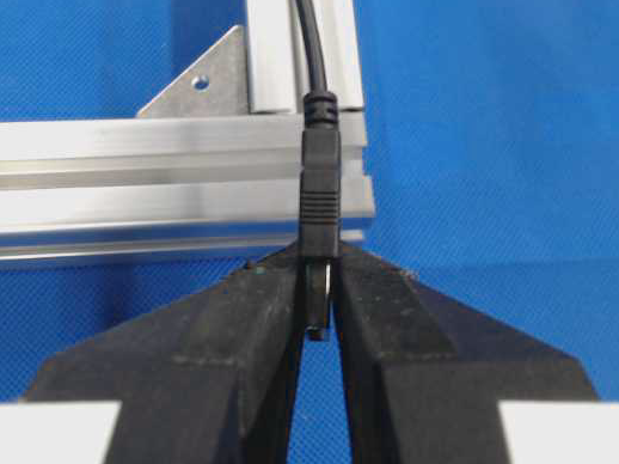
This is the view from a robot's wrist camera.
Which has the lower depth value, the spot at pixel column 313, row 148 or the spot at pixel column 562, row 194?
Answer:
the spot at pixel column 313, row 148
Which is the more faraway one, the spot at pixel column 420, row 260 or the spot at pixel column 522, row 355?
Answer:
the spot at pixel column 420, row 260
How much distance lies between the spot at pixel column 520, row 274 and the spot at pixel column 420, row 260, point to point?
Answer:
~2.9 centimeters
Give the 3D distance separating the spot at pixel column 313, row 148 and the spot at pixel column 562, row 194.
Answer:
~10.7 centimeters
I'm wondering how far the spot at pixel column 522, row 355 is from the spot at pixel column 279, row 103.
Answer:
~13.2 centimeters
Determine whether the spot at pixel column 279, row 103 is located at a distance greater than 40 centimeters from the camera. Write 1 for yes and 0 for no.
Answer:
0
depth of the spot at pixel column 520, row 274
Answer:
~21.4 centimeters
